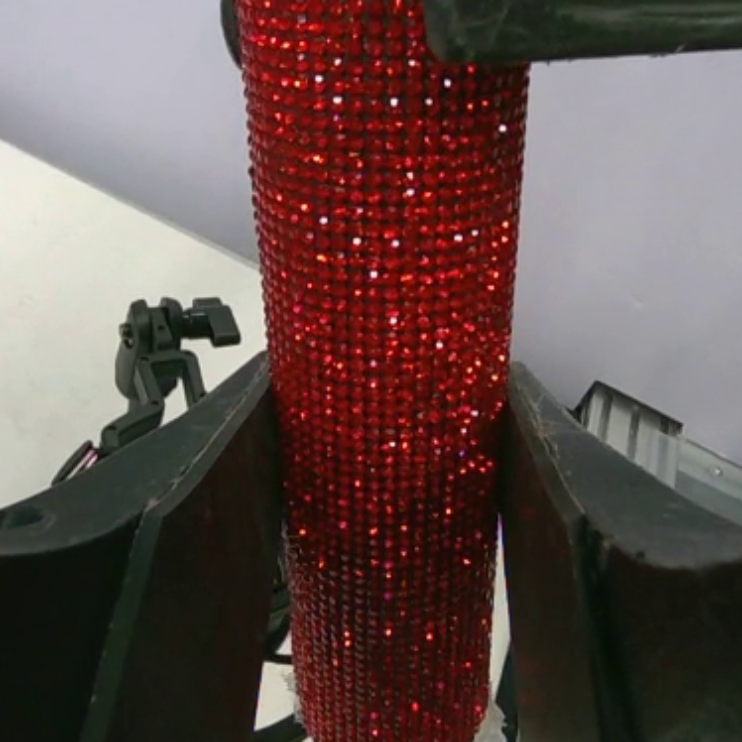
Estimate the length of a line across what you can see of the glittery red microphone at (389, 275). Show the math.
Real size: about 3.7 cm
Edge pixels: (262, 275), (514, 275)
Apparent size = 514 - 262 = 252 px
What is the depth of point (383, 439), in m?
0.113
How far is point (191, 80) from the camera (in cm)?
65.9
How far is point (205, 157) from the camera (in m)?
0.704
